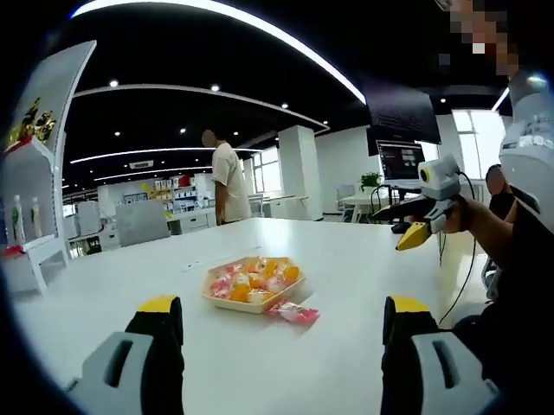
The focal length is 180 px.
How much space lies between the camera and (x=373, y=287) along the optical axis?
0.296m

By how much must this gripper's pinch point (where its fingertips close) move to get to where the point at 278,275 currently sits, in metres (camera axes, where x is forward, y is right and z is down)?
(0.228, -0.007, 0.079)

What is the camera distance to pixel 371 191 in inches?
105.24

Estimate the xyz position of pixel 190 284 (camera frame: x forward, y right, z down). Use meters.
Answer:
(0.378, -0.226, 0.180)

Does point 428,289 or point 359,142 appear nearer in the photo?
point 428,289

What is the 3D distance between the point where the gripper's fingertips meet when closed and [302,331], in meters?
0.155

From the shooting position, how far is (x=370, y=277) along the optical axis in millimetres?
336

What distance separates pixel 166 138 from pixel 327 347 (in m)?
5.370

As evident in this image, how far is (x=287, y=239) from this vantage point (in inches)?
27.96

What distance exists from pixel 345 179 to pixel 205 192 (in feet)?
14.345

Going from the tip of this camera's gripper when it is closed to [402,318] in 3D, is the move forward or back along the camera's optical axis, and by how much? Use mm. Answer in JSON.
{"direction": "back", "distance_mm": 57}

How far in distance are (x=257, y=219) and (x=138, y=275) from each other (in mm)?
963

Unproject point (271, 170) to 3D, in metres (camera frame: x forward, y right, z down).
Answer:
(5.501, -0.352, -1.228)

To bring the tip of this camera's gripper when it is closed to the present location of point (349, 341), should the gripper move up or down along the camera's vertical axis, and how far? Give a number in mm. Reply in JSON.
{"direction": "down", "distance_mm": 118}

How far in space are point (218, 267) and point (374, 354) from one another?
365 millimetres

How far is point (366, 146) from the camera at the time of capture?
4349mm

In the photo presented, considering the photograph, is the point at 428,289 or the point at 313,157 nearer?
the point at 428,289

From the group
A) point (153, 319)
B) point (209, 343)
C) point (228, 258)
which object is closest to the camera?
point (153, 319)

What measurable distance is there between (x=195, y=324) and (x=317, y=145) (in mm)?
5802

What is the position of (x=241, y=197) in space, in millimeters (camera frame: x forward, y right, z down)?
(1521, -346, -113)

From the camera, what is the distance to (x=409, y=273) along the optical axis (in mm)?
303

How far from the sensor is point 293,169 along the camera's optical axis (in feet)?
14.605

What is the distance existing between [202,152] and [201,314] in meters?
6.012

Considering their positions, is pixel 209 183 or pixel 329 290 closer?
pixel 329 290

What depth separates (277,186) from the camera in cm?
550.3

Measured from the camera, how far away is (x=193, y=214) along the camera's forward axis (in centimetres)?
227.5

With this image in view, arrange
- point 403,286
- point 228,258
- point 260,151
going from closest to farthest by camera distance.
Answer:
point 403,286 → point 228,258 → point 260,151
